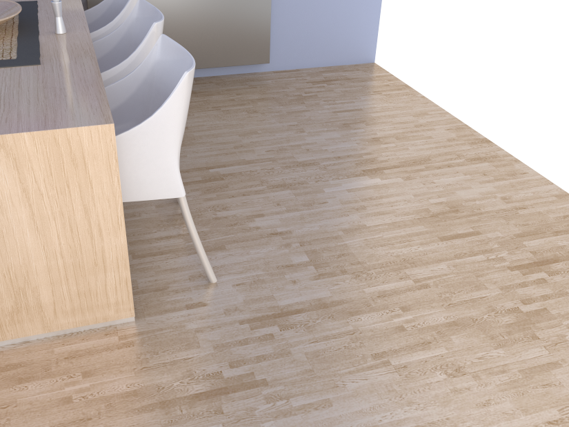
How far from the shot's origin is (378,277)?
231cm

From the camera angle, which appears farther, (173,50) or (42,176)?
(173,50)

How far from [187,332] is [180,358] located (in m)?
0.12

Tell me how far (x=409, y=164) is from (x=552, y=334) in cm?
125

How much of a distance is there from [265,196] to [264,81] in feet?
5.10

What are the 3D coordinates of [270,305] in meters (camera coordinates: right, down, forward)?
(-0.05, 0.32, 2.15)

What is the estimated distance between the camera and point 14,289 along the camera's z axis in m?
1.83

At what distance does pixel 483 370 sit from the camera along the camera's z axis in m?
1.93

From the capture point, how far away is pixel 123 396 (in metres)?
1.77

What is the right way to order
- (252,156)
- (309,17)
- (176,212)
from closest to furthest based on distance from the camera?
(176,212), (252,156), (309,17)

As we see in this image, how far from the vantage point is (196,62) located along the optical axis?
3.99 metres

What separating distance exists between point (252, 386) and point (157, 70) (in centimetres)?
117

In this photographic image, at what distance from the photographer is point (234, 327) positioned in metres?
2.04

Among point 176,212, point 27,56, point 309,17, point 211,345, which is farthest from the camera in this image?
point 309,17

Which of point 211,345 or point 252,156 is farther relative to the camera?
point 252,156

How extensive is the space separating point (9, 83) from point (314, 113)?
2.05 m

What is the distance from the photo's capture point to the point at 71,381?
181 centimetres

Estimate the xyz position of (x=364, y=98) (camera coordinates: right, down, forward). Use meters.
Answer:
(0.51, -0.73, 3.90)

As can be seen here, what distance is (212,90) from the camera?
393cm

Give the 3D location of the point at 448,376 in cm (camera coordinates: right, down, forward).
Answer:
(50, 50, 190)

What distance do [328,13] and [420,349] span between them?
9.40ft

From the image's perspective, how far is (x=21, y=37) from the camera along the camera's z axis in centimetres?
232

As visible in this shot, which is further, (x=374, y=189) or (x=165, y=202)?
(x=374, y=189)
